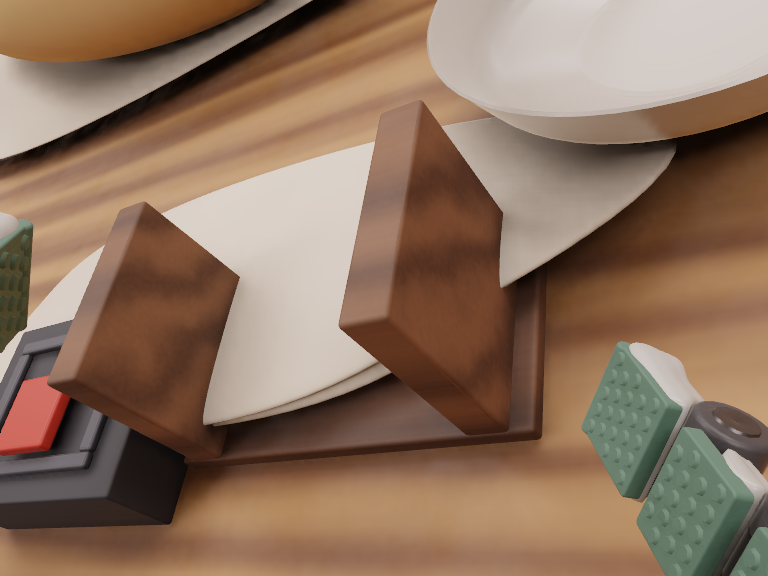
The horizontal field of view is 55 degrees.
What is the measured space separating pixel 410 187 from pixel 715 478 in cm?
16.7

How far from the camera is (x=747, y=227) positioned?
299 mm

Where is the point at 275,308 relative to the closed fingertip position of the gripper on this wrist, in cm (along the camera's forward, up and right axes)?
(23.4, -0.2, -4.6)

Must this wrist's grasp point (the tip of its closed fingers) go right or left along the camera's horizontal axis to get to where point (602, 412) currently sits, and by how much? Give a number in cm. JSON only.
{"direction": "right", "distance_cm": 5.6}

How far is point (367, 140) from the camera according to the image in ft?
1.567

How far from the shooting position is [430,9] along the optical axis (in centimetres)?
52.1

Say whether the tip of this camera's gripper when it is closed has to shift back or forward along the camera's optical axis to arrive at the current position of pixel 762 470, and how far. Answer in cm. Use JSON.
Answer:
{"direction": "back", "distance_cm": 2.2}

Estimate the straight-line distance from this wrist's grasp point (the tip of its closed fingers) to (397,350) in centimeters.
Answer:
10.3

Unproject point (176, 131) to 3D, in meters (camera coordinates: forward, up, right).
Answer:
(0.643, 0.136, -0.181)

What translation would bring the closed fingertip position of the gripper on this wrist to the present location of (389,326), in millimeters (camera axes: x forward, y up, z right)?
(88, -3, 12)

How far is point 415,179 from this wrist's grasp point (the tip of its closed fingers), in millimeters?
130

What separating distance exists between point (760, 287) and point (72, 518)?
364mm

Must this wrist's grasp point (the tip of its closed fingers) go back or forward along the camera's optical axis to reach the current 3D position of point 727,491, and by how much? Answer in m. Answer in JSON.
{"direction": "back", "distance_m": 0.036}

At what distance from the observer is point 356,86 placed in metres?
0.520

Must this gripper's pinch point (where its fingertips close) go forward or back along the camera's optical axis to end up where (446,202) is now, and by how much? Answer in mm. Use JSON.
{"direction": "forward", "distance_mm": 137}

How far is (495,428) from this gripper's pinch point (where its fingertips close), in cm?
16.2

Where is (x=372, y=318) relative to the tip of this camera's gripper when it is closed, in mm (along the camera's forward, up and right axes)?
(87, -1, 7)

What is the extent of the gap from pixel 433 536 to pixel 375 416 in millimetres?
61

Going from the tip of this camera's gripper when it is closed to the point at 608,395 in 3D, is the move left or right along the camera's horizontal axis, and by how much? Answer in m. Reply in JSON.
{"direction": "right", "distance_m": 0.057}

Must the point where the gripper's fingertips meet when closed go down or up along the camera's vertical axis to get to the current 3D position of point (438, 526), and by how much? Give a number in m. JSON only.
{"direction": "down", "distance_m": 0.089}
